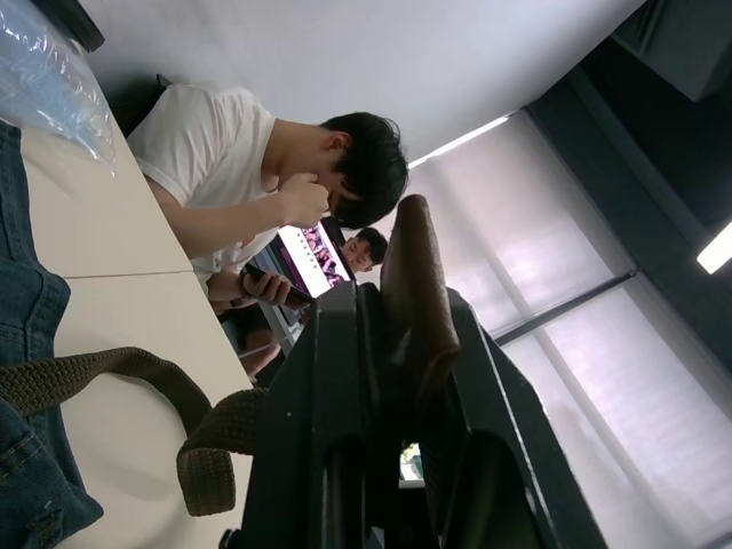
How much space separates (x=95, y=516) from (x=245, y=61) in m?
0.933

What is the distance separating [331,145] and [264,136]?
4.89 inches

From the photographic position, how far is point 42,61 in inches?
15.04

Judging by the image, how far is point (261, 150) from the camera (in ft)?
2.774

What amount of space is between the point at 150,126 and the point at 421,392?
0.806 meters

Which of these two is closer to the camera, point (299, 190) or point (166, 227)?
point (166, 227)

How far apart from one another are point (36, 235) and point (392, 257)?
0.326 m

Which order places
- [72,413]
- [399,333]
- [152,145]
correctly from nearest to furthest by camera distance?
[399,333]
[72,413]
[152,145]

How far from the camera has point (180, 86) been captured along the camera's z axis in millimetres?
767

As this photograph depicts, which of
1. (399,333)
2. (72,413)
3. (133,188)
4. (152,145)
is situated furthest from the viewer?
(152,145)

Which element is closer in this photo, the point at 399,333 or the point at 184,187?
the point at 399,333

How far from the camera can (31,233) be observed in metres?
0.281

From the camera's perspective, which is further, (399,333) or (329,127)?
(329,127)

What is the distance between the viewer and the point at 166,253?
506mm

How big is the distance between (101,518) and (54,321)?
0.112m

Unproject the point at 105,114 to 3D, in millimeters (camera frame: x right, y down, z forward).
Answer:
(-266, -163, 461)

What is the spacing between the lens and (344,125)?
862 mm

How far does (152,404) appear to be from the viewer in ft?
1.026

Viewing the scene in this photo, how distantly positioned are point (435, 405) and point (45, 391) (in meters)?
0.233

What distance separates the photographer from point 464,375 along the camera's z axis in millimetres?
63

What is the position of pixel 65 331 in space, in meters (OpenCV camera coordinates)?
(-0.183, 0.035, 0.275)

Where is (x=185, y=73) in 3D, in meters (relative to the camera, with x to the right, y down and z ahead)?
(-0.358, -0.401, 0.899)

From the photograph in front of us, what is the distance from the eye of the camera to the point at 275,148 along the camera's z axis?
0.862 metres
